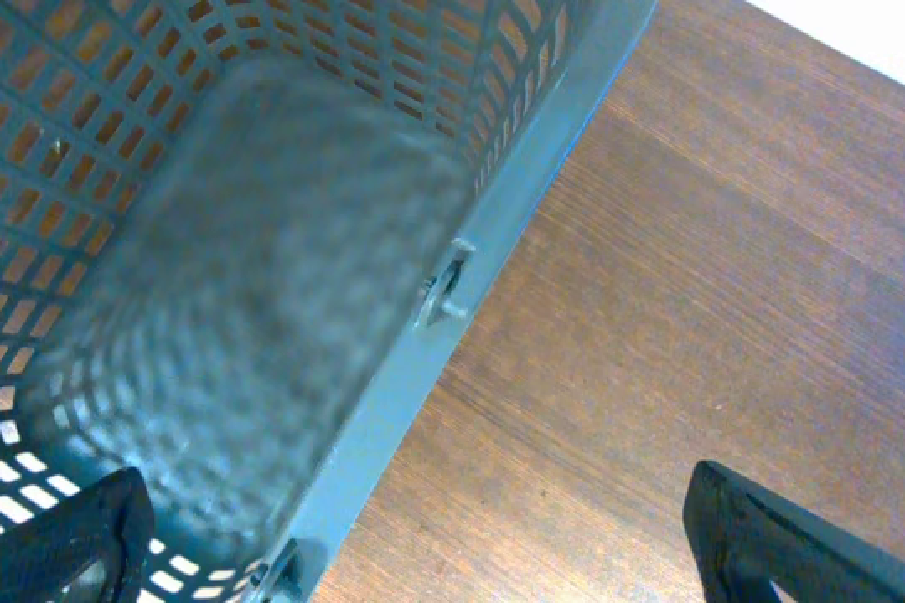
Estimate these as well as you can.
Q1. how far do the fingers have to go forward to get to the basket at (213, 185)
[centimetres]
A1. For the fingertips to be even with the basket at (213, 185), the arm must advance 35.1 centimetres.

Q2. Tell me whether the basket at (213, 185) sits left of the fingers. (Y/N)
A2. Y

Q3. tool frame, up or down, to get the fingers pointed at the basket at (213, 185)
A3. In gripper coordinates, pointing straight at the basket at (213, 185) requires the gripper to move down.

